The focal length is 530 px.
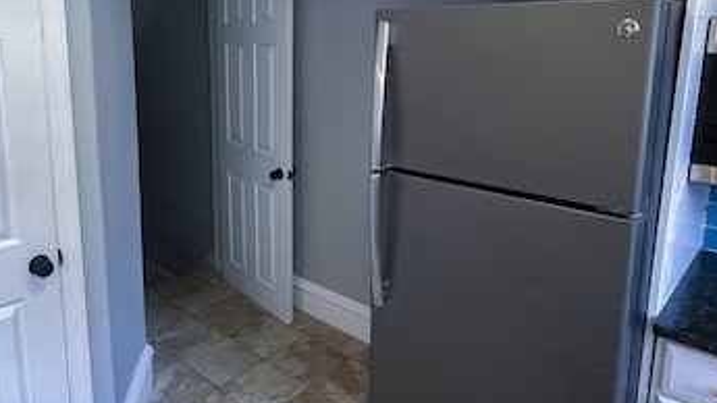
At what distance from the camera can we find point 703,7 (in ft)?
4.54

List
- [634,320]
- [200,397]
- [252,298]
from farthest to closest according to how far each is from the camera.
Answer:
[252,298] > [200,397] > [634,320]

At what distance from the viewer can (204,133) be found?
3.47m

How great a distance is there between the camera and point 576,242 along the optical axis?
54.9 inches

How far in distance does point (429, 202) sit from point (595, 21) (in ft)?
2.03

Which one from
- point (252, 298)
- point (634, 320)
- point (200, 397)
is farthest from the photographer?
point (252, 298)

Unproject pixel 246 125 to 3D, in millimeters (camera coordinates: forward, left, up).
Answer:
(3013, 667, 448)

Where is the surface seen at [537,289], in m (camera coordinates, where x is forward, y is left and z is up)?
(1.48, -0.43, -0.21)

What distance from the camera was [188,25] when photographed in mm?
3347

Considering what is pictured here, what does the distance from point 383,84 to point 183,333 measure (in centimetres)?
201

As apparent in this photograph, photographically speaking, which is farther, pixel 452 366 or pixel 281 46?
pixel 281 46

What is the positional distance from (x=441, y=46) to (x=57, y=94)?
1.14 m

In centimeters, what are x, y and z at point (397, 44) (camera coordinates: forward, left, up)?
(154, -11, 46)

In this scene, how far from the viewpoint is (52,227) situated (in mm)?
1570

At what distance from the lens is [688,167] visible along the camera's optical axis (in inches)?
60.3

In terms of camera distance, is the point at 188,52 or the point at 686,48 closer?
the point at 686,48

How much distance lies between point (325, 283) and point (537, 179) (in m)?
1.87

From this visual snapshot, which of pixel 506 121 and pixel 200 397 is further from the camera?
pixel 200 397

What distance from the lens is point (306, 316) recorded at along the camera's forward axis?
3.18m

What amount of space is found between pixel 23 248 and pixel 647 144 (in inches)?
67.0

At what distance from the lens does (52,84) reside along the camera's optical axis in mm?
1455

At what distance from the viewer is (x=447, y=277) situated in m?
1.61

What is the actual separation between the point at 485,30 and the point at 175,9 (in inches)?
107
